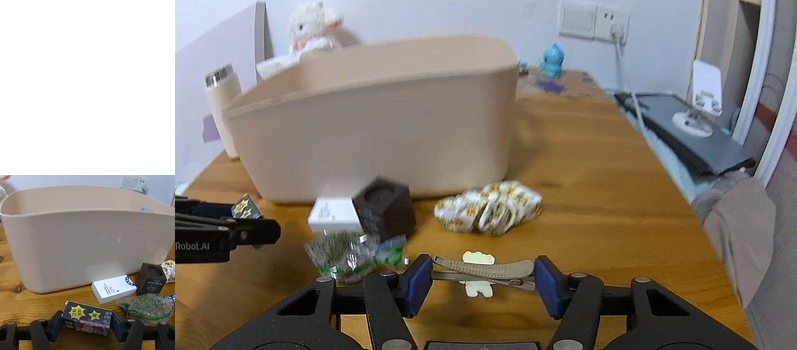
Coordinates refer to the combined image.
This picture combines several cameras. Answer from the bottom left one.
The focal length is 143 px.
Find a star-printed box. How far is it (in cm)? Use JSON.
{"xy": [86, 321], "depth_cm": 13.2}
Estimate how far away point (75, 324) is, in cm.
13.7
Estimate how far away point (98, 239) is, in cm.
15.1
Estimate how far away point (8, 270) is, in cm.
22.4
